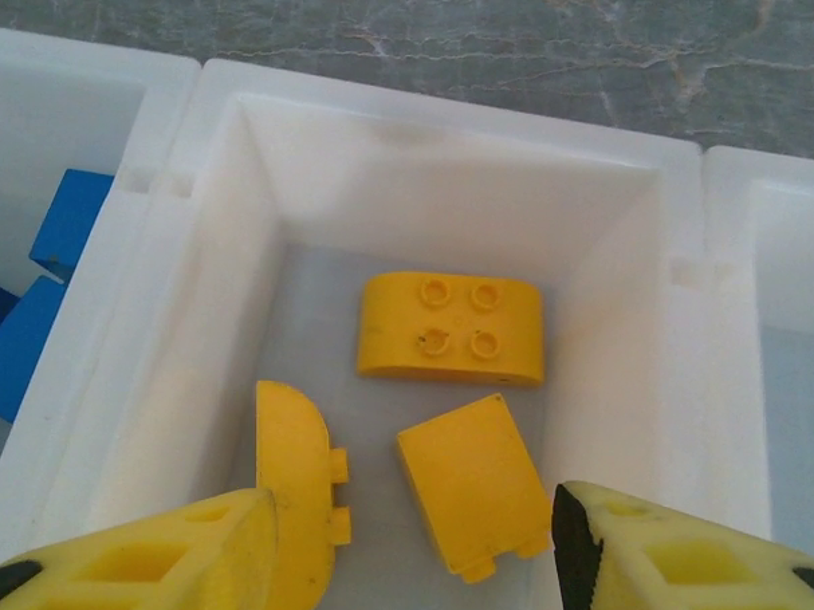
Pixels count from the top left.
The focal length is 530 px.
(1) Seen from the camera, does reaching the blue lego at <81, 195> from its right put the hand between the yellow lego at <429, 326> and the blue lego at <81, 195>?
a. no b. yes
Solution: b. yes
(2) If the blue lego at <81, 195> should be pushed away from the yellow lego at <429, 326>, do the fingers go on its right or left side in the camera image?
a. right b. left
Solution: a. right
